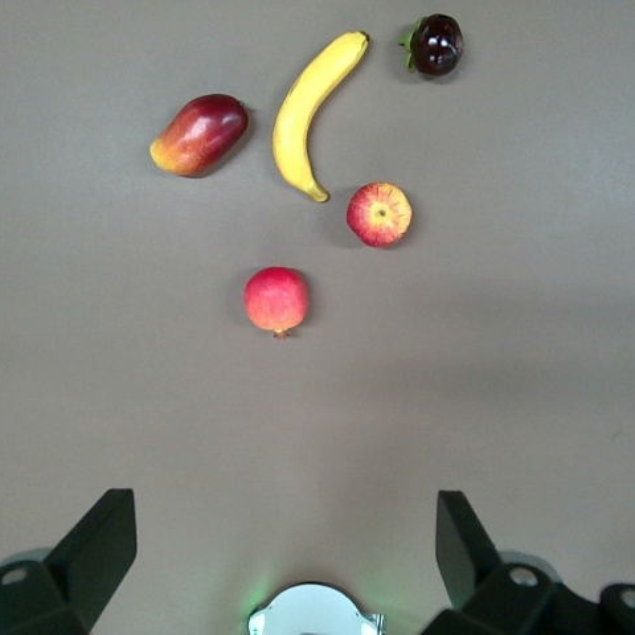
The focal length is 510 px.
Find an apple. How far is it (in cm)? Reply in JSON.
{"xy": [380, 212], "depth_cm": 57.2}
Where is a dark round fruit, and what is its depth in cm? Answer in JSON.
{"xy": [435, 46], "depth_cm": 54.7}
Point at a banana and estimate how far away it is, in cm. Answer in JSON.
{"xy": [341, 56], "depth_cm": 56.6}
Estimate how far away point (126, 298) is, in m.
0.672
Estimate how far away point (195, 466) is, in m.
0.716
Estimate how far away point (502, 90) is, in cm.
59.9
